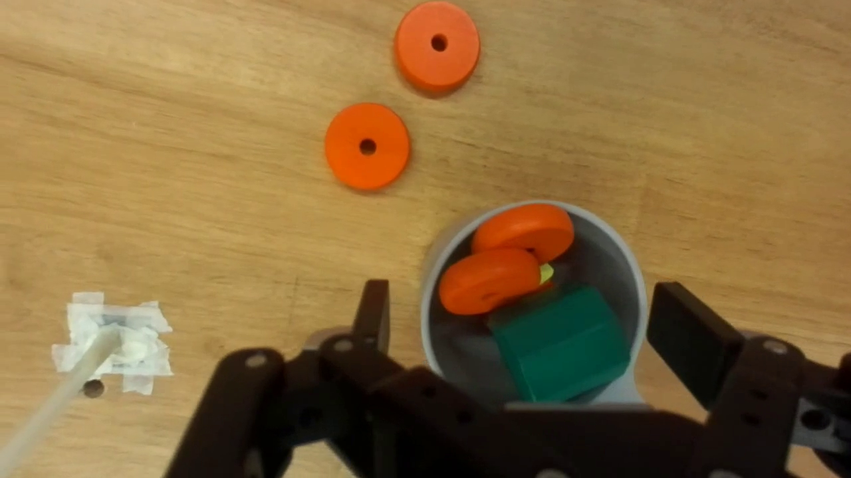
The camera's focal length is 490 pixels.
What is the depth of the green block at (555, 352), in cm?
18.0
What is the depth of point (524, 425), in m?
0.085
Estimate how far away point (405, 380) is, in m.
0.094
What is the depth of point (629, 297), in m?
0.189
